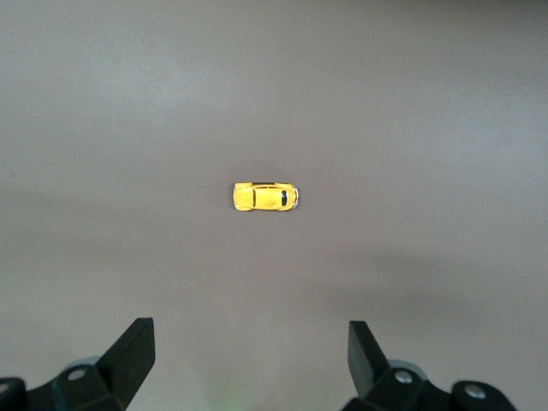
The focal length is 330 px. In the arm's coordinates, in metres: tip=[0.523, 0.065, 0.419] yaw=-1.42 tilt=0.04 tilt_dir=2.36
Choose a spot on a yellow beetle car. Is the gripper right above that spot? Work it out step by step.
Yellow beetle car: at (252, 196)
Spot straight below the gripper: (274, 209)
Error right in the picture ≈ -0.036 m
Error up in the picture ≈ 0.023 m
Picture right, in the arm's axes = (cos(yaw), sin(yaw)) = (cos(-1.42), sin(-1.42)) = (0.150, -0.989)
Picture up, in the arm's axes = (-sin(yaw), cos(yaw)) = (0.989, 0.150)
Move = error right * picture right + error up * picture up = -0.036 * (0.150, -0.989) + 0.023 * (0.989, 0.150) = (0.017, 0.039) m
New position = tip + move = (0.523, 0.065) + (0.017, 0.039) = (0.540, 0.104) m
Distance to move = sqrt(0.017^2 + 0.039^2) = 0.043 m
Lined up (within 0.02 m)? 0.043 >= 0.02, so no
